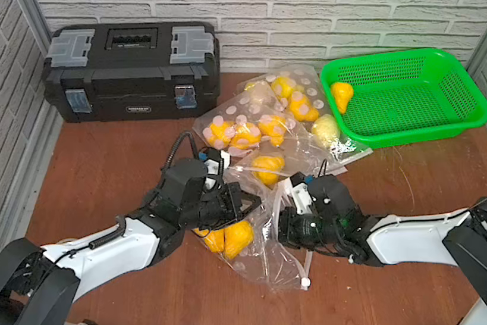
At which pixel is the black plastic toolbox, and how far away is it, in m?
(133, 71), 0.984 m
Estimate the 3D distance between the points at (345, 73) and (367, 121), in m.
0.139
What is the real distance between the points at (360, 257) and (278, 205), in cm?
19.3
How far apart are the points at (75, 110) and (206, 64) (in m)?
0.336
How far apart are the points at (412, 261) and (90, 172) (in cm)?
73.2
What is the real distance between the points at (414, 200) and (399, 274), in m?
0.179
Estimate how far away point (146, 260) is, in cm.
62.0
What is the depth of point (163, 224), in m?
0.666
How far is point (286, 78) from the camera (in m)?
1.116
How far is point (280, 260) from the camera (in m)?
0.828
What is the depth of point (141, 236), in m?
0.607
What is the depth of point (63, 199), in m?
0.979
